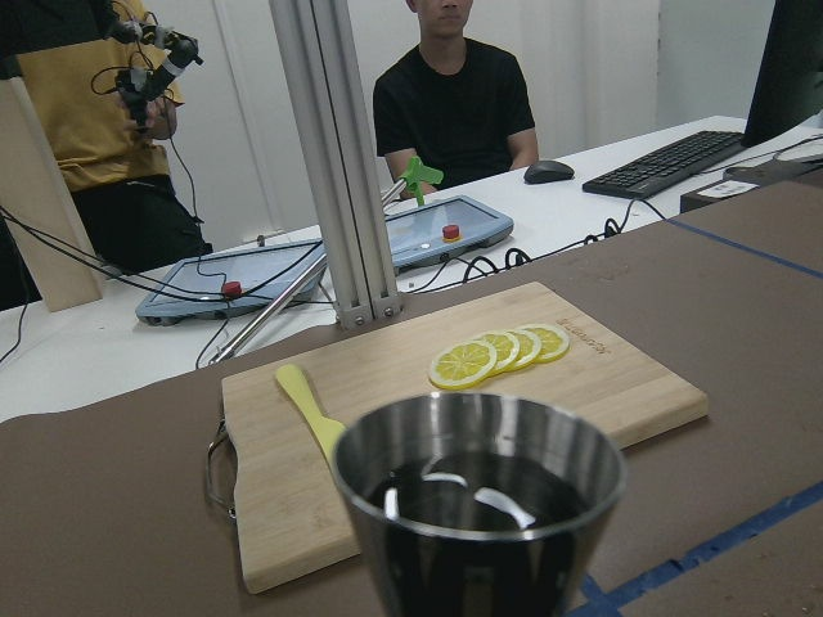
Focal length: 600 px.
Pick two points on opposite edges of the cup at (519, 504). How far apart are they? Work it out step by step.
Physical size ~ 4.2 cm
Edges: (346, 504), (614, 504)
Size in pixels = 614 - 346 = 268 px
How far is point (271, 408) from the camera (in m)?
0.490
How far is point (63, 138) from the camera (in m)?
1.379
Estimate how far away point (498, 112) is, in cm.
171.0
